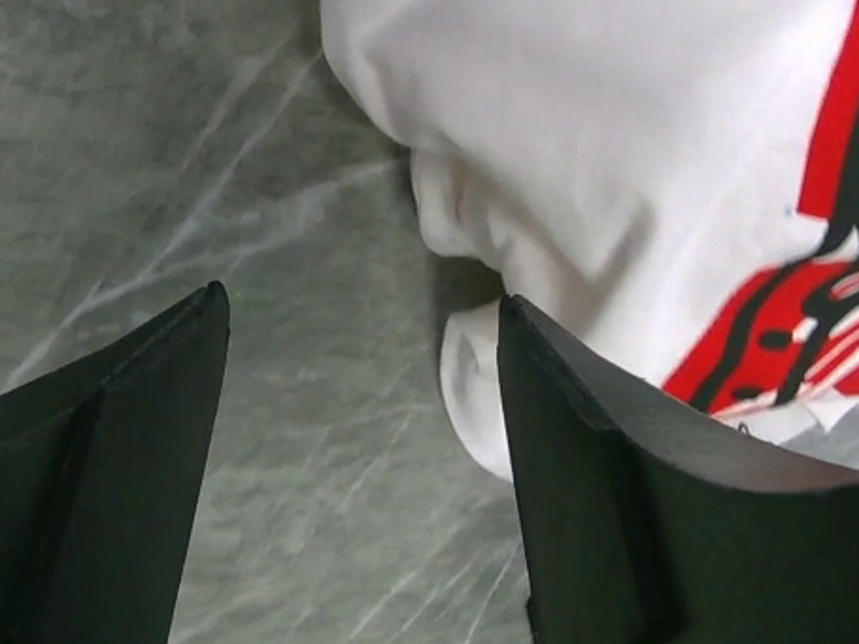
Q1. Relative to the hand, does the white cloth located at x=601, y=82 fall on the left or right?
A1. Right, as far as I can tell.

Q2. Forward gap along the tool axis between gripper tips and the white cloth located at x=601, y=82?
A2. 1.5 in from the fingertips.

